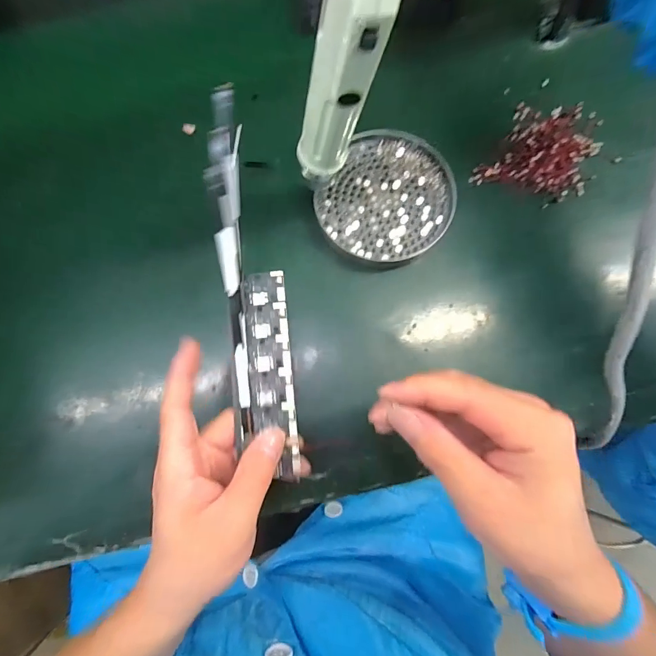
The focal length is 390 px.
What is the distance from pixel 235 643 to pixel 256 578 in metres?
0.083

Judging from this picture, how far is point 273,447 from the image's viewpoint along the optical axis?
0.234 meters

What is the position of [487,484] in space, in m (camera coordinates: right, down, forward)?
(0.075, 0.074, 0.196)

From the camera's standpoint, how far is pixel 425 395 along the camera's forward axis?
0.200 meters

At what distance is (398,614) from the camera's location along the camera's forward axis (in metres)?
0.347

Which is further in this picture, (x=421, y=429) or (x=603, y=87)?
(x=603, y=87)

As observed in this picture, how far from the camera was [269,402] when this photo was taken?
247mm

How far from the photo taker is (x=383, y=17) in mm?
157

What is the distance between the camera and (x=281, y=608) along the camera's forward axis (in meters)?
0.327

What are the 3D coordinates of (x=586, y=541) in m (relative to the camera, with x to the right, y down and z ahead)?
(0.127, 0.106, 0.210)

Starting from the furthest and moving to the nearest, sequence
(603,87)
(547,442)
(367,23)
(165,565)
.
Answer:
(603,87)
(165,565)
(547,442)
(367,23)

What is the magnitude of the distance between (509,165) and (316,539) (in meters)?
0.408

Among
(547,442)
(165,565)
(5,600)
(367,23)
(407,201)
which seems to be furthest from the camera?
(5,600)

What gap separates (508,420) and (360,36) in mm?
182

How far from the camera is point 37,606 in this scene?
49.3 cm

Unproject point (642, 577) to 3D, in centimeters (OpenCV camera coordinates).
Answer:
(82.7, 66.5, 114.0)

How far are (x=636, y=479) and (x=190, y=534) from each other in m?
0.569

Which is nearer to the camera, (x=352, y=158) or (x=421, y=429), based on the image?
(x=421, y=429)

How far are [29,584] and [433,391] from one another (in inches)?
23.95

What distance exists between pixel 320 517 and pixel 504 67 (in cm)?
49.3

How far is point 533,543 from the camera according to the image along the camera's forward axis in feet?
0.653

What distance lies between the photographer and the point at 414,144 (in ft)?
1.114

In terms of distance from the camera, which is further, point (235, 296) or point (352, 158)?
point (352, 158)
